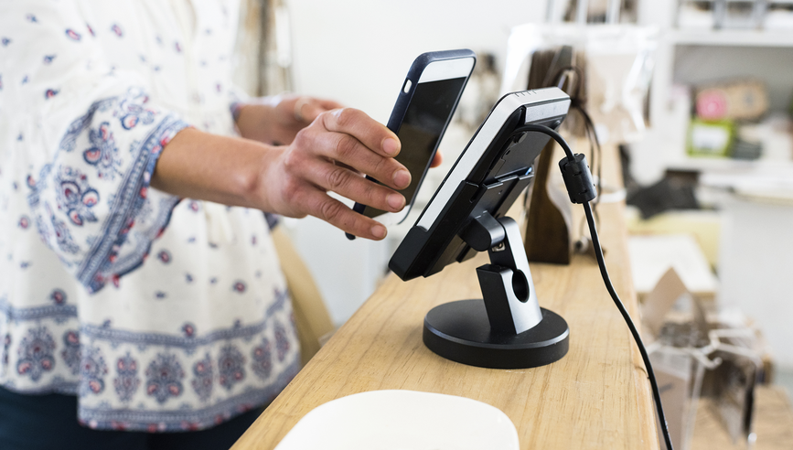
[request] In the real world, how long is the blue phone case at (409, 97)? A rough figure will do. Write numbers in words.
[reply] Fourteen centimetres
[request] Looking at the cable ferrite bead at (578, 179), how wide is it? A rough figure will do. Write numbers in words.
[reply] Two centimetres
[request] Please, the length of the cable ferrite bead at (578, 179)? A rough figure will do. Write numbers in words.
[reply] Three centimetres
